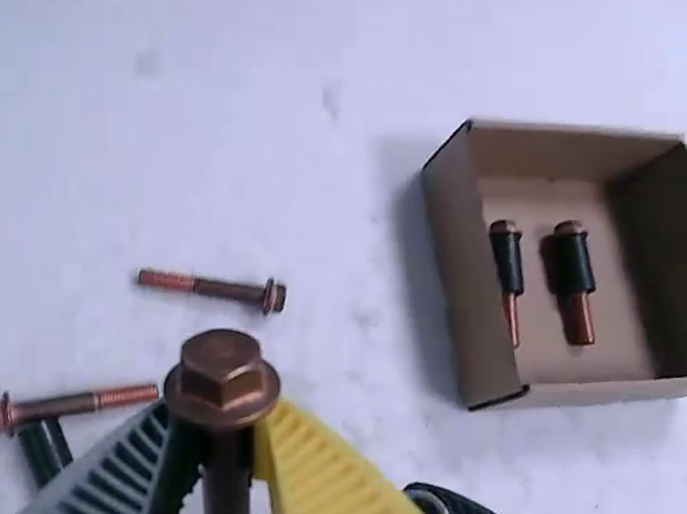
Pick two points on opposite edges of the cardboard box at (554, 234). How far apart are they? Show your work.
True span ≈ 14.9 cm
Edge pixels: (554, 127), (554, 404)
Apparent span = 404 − 127 = 277 px
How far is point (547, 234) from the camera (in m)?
0.370
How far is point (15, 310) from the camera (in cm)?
28.7
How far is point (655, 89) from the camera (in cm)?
43.3
